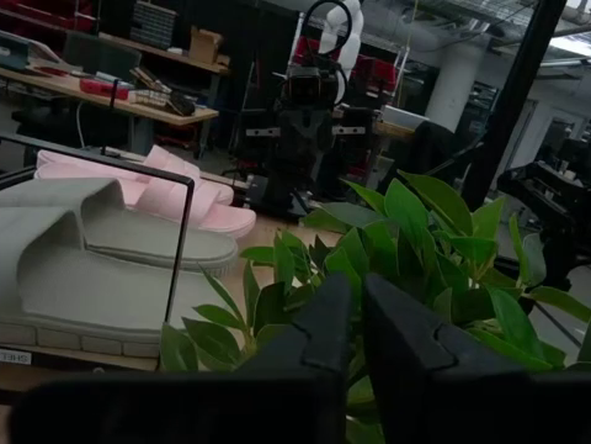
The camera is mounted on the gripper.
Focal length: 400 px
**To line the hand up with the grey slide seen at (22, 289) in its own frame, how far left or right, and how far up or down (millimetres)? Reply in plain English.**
The alignment correction needed for the grey slide seen at (22, 289) in the gripper's own frame is 205 mm left and 72 mm down.

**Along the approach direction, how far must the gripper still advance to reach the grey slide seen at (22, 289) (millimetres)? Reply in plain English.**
In the pointing direction, the distance still to close between the jaws and the grey slide seen at (22, 289) is 131 mm.

